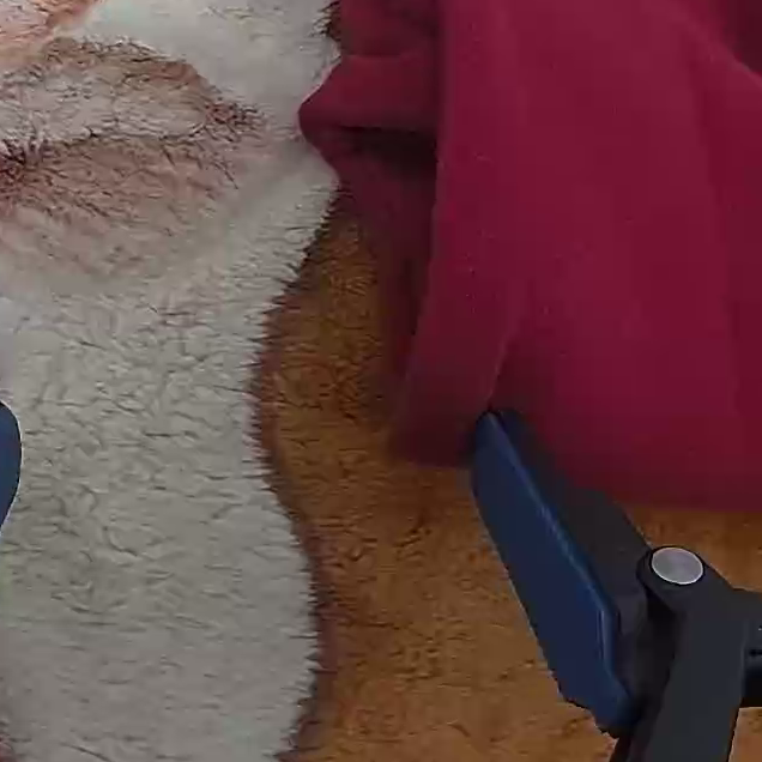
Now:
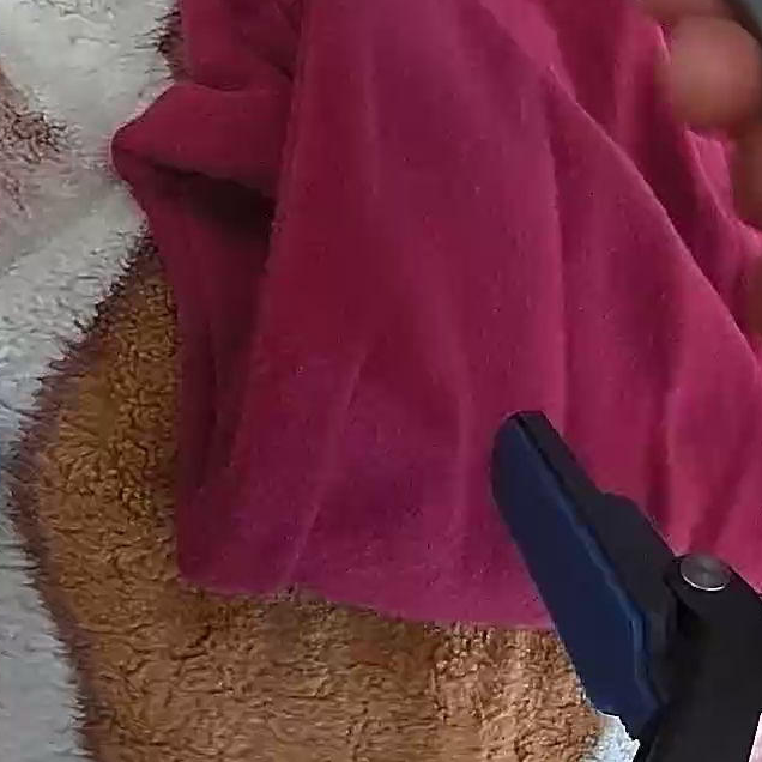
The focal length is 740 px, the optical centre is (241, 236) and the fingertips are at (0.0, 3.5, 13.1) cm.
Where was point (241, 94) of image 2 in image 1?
[397, 58]
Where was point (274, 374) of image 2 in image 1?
[448, 294]
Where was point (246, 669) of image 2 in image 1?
[458, 553]
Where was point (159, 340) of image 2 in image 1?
[362, 273]
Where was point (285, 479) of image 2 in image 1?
[465, 387]
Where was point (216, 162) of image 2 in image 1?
[386, 117]
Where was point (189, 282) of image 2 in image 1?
[381, 222]
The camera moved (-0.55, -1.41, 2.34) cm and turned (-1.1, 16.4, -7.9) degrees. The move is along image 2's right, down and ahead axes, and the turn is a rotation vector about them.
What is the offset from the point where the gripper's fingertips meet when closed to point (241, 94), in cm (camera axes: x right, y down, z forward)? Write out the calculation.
Same point in image 1: (397, 58)
Lens distortion: too large to triangulate
Estimated depth ≈ 14.0 cm
Right of the camera = (x - centre x) * depth / focal length = (241 - 241) * 14.0 / 740 = 0.0 cm
Down from the camera = (y - centre y) * depth / focal length = (94 - 236) * 14.0 / 740 = -2.7 cm
From the fingertips = (right, down, depth) - fingertips = (0.0, -2.7, 14.0) - (0.0, 3.5, 13.1) = (0.0, -6.2, 0.9) cm
Would closing now pinch that exact spot? no
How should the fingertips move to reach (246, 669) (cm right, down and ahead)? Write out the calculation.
Same point in image 1: (458, 553)
Lens distortion: too large to triangulate
Estimated depth ≈ 11.5 cm
Right of the camera ≈ 0.1 cm
Down from the camera ≈ 7.7 cm
From the fingertips = (right, down, depth) - fingertips = (0.1, 7.7, 11.5) - (0.0, 3.5, 13.1) = (0.1, 4.2, -1.6) cm
Would closing now pinch that exact spot? no
